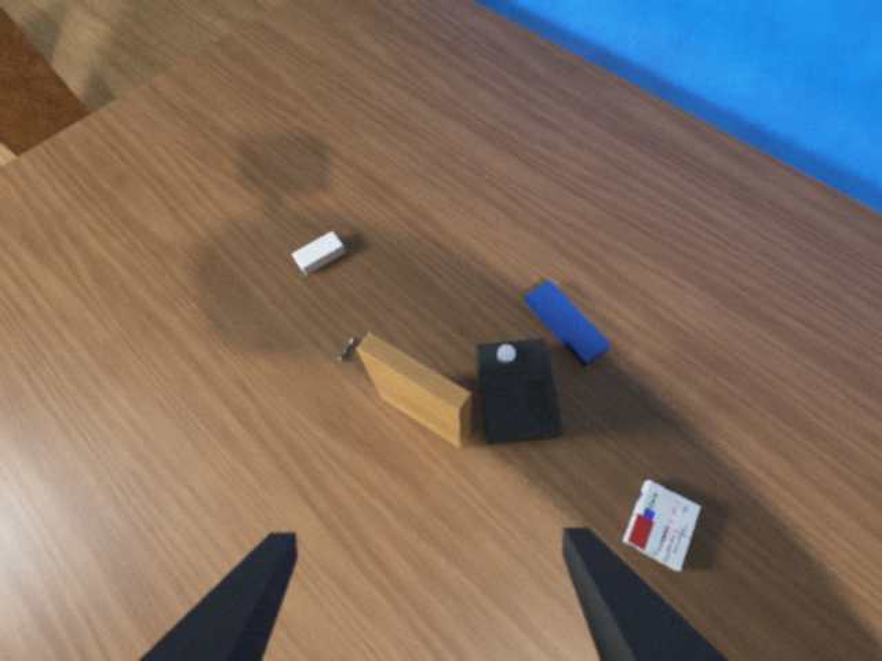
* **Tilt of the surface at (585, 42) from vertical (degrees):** 0
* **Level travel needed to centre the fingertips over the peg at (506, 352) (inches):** 6
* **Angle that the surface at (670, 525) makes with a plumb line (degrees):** 90
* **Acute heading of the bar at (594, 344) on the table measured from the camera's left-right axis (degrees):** 55
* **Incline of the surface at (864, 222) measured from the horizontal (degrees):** 0
